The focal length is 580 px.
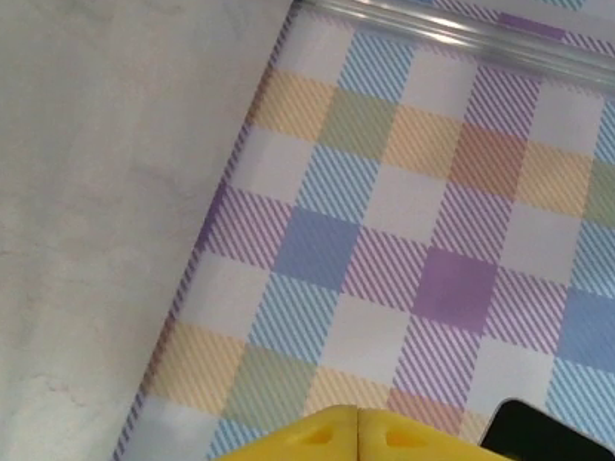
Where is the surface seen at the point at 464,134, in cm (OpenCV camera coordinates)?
(20.6, -12.6, 74.6)

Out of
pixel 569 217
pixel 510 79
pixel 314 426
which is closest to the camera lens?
pixel 314 426

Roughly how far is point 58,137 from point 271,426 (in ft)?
1.412

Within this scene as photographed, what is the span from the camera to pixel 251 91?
0.667 m

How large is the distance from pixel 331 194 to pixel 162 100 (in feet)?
1.031

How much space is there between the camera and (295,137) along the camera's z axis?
0.755m

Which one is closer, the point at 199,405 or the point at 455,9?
the point at 199,405

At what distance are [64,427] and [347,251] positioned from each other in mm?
365

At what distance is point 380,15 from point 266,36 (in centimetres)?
19.9

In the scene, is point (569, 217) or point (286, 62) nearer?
point (569, 217)

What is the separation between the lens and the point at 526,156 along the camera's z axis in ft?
2.404

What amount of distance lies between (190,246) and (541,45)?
1.705 ft

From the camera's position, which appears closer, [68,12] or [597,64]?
[68,12]

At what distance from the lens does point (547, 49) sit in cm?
74.3

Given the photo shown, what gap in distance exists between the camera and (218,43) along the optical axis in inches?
20.87

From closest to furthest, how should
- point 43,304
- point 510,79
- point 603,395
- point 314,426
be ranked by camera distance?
point 314,426 → point 43,304 → point 603,395 → point 510,79

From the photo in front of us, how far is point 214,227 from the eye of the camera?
28.55 inches

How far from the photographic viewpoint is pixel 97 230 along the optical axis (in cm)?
42.0

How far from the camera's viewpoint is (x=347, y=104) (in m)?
0.765

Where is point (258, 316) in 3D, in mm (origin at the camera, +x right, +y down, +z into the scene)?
(-56, 101, 693)

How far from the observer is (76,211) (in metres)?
0.385

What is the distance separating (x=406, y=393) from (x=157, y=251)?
0.324 metres

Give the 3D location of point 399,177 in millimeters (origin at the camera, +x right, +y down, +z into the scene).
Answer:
(118, -68, 734)
